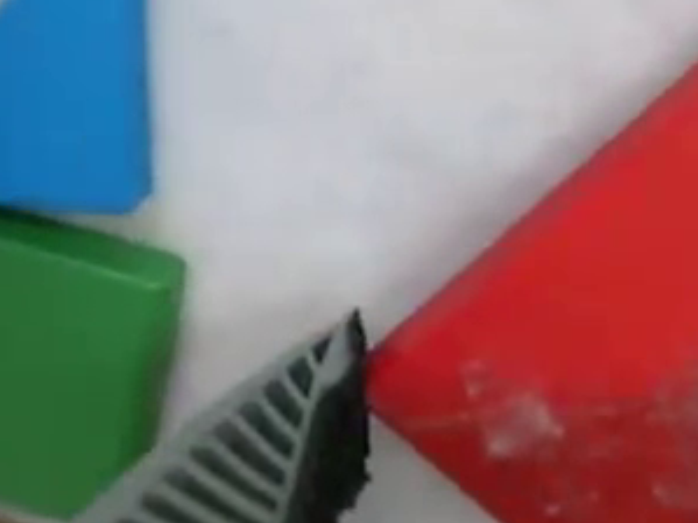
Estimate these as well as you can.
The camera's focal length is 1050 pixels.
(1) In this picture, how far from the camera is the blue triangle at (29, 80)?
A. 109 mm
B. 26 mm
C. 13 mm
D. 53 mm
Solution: A
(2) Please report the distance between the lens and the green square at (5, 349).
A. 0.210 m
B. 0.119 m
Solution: B
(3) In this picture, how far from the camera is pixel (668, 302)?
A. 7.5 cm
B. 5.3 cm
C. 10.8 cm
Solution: C
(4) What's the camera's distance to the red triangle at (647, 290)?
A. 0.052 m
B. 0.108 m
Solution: B
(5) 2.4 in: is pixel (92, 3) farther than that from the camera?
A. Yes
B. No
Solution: A
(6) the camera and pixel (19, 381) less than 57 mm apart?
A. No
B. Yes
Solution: A
